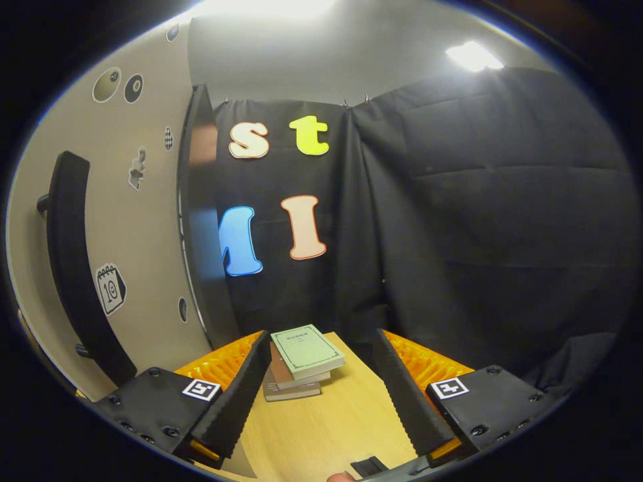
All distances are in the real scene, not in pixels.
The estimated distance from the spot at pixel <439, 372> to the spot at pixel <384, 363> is 42 mm.
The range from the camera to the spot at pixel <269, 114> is 877 mm.
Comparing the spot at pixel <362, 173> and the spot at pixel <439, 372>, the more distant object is the spot at pixel <362, 173>.
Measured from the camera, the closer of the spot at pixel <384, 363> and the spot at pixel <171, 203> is the spot at pixel <384, 363>.
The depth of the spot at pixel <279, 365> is 550 mm.
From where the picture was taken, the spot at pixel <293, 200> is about 896 mm away.
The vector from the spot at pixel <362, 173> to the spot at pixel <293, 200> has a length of 369 mm.
